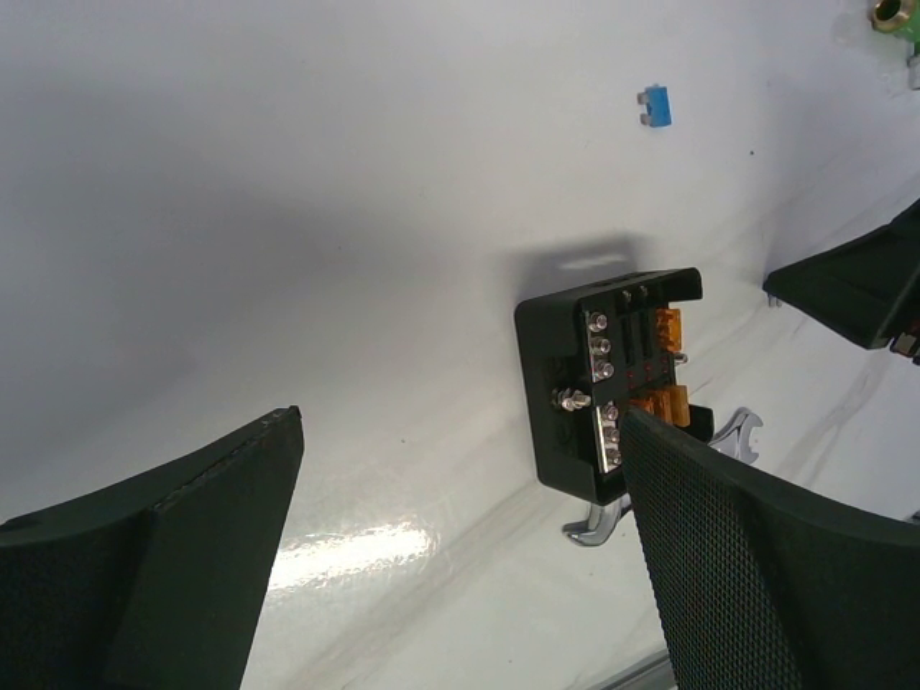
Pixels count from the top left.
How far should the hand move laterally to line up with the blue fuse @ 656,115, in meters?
0.104 meters right
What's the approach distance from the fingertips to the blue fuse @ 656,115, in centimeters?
18.6 centimeters
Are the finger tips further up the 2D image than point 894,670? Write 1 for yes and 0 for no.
1
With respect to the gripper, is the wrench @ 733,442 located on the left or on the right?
right
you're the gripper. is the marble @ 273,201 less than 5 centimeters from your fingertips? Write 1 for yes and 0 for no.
0
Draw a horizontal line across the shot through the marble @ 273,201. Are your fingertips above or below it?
below
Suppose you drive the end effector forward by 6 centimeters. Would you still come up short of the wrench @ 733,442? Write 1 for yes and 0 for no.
1
